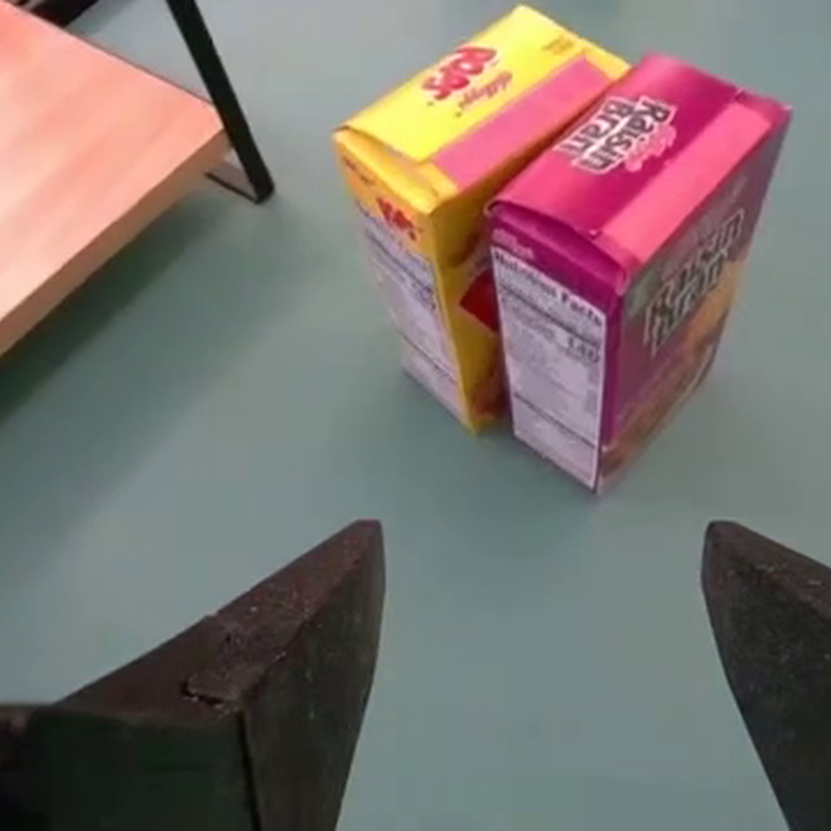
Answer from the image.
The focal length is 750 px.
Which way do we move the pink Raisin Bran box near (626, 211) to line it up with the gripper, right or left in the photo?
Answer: left
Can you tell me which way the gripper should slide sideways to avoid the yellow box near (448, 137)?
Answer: right
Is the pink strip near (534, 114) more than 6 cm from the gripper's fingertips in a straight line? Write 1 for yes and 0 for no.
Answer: 1
